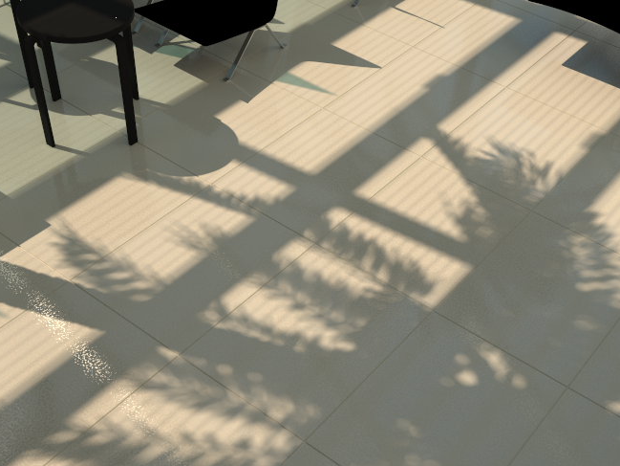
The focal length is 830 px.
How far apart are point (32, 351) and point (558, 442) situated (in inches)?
104

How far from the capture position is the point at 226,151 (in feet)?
18.1

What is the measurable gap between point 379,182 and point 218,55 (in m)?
1.81

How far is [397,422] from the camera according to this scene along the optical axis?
3959 millimetres

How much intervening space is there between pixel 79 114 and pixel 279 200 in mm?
1578

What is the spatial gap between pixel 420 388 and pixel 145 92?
3063mm

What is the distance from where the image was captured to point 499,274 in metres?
4.79

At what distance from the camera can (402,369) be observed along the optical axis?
421 centimetres

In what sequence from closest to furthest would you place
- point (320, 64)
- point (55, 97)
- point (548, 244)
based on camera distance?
point (548, 244)
point (55, 97)
point (320, 64)

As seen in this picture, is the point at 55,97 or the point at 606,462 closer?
the point at 606,462

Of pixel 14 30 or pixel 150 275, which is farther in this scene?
pixel 14 30

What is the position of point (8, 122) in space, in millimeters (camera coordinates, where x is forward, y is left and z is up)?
(5634, 1977, 706)

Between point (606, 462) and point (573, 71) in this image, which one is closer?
point (606, 462)

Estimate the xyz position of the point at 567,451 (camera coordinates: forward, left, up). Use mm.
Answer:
(3880, -1238, -1038)

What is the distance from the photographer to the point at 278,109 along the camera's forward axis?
5.92 meters

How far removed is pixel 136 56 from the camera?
633 cm

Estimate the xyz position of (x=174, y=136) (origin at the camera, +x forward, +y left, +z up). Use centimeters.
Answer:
(562, 89, 62)

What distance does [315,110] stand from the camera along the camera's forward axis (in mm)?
5934

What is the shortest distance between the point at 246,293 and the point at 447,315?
110cm

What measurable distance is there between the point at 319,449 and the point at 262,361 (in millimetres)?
603

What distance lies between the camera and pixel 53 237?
4.83 metres

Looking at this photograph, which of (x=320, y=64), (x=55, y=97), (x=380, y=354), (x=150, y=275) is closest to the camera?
(x=380, y=354)

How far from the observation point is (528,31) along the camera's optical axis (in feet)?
22.8
